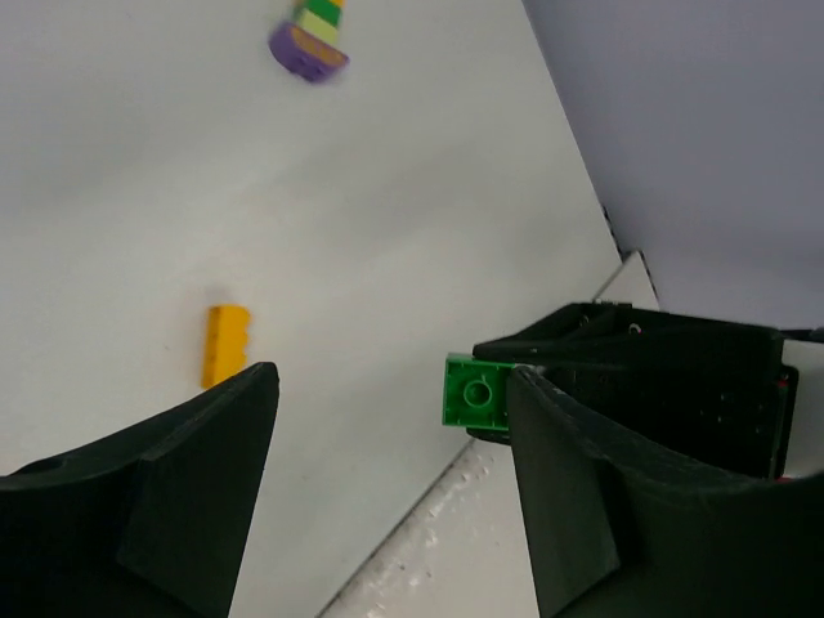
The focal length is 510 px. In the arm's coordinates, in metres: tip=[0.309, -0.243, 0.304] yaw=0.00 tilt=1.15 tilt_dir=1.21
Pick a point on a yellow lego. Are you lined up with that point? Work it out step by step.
Yellow lego: at (225, 345)
Going straight down, the gripper lands at: (168, 383)
Error right in the picture ≈ 0.030 m
Error up in the picture ≈ 0.027 m
Picture right, in the arm's axes = (cos(yaw), sin(yaw)) = (cos(0.00), sin(0.00)) = (1.000, 0.000)
Picture up, in the arm's axes = (-sin(yaw), cos(yaw)) = (0.000, 1.000)
Move = error right · picture right + error up · picture up = 0.030 · (1.000, 0.000) + 0.027 · (0.000, 1.000) = (0.030, 0.027) m
Goal = tip + move = (0.309, -0.243) + (0.030, 0.027) = (0.339, -0.216) m
Length of the move = √(0.030² + 0.027²) = 0.040 m
Lined up (within 0.02 m)? 0.040 ≥ 0.02, so no
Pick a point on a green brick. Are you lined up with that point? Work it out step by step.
Green brick: at (473, 392)
Going straight down, the gripper lands at: (168, 383)
Error right in the picture ≈ 0.081 m
Error up in the picture ≈ -0.005 m
Picture right, in the arm's axes = (cos(yaw), sin(yaw)) = (cos(0.00), sin(0.00)) = (1.000, 0.000)
Picture up, in the arm's axes = (-sin(yaw), cos(yaw)) = (0.000, 1.000)
Move = error right · picture right + error up · picture up = 0.081 · (1.000, 0.000) + (-0.005) · (0.000, 1.000) = (0.081, -0.005) m
Goal = tip + move = (0.309, -0.243) + (0.081, -0.005) = (0.390, -0.248) m
Length of the move = √(0.081² + (-0.005)²) = 0.081 m
Lined up (within 0.02 m)? 0.081 ≥ 0.02, so no
